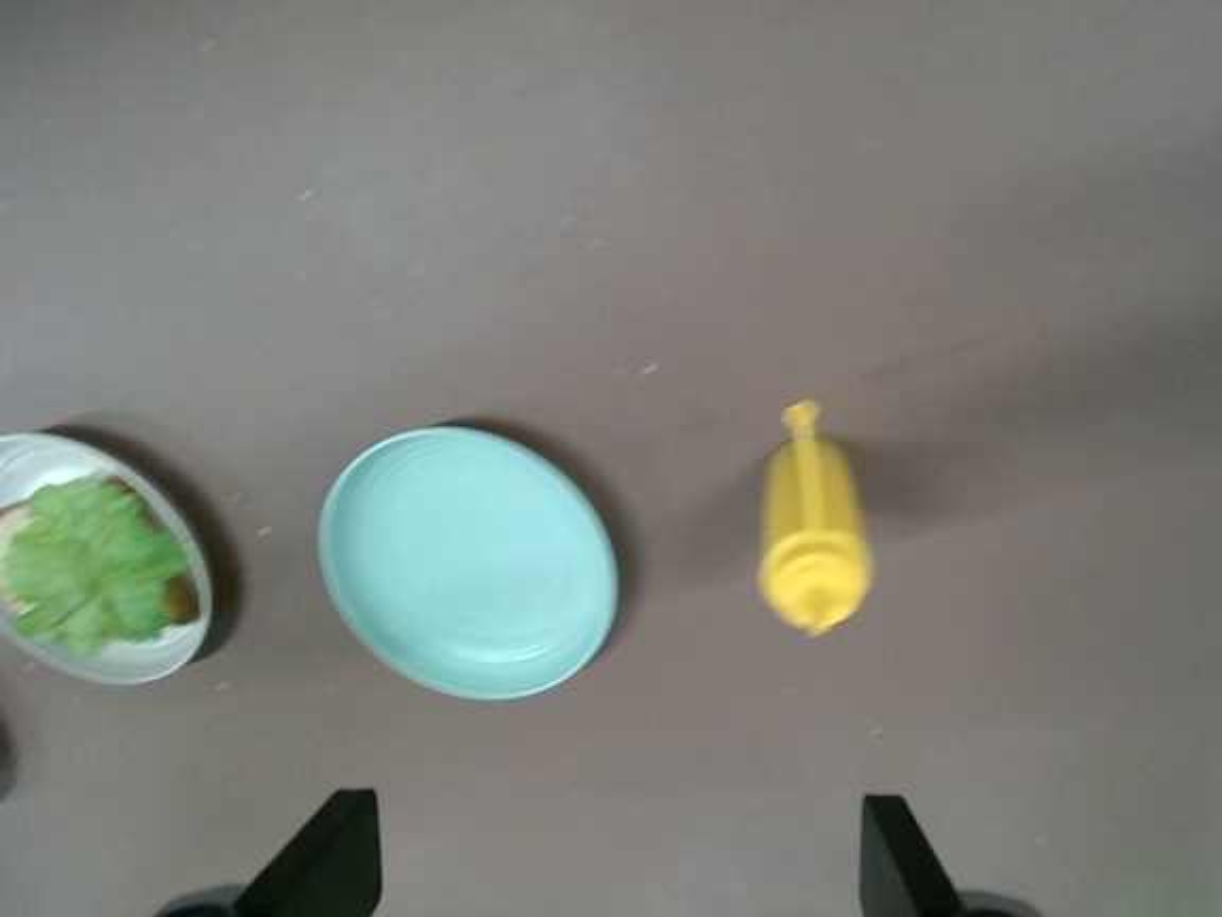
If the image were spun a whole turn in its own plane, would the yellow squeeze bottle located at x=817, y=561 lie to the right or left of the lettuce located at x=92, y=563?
right
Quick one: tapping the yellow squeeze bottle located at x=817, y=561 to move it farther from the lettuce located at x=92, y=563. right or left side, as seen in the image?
left
